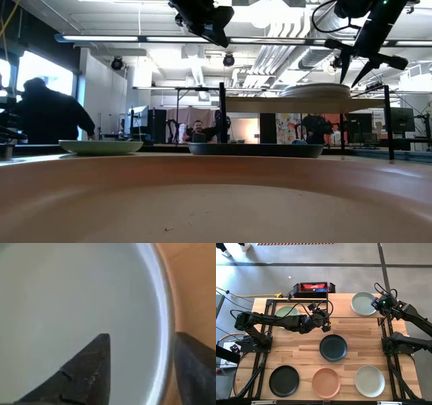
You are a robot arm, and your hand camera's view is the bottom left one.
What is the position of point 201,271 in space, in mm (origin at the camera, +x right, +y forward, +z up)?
(50, 147, 28)

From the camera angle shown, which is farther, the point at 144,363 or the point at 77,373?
the point at 144,363

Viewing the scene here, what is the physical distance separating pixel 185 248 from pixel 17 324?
123 mm

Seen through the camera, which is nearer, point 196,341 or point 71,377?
point 71,377

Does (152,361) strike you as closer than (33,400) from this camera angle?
No

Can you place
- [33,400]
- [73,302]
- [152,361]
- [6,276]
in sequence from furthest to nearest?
[6,276]
[73,302]
[152,361]
[33,400]

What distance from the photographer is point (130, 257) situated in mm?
154

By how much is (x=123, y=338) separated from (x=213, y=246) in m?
0.07

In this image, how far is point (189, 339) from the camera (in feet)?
0.32

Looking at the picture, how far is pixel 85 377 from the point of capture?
71mm

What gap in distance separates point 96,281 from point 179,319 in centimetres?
5.4

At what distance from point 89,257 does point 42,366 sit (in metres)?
0.08

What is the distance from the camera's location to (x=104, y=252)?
0.541 feet

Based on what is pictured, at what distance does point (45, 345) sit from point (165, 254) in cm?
9.6

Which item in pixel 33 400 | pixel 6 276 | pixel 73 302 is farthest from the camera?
pixel 6 276

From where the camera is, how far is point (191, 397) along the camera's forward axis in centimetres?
8.7

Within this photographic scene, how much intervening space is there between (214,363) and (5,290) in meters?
0.17

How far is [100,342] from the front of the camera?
9.5 cm

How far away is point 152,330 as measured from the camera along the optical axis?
0.15 meters

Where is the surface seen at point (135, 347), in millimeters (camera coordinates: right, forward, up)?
(15, 156, -13)

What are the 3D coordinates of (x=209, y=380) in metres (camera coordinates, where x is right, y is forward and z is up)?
(0.026, 0.074, -0.014)

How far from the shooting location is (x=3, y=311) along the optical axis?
20.5 centimetres

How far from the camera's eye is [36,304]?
0.19 m
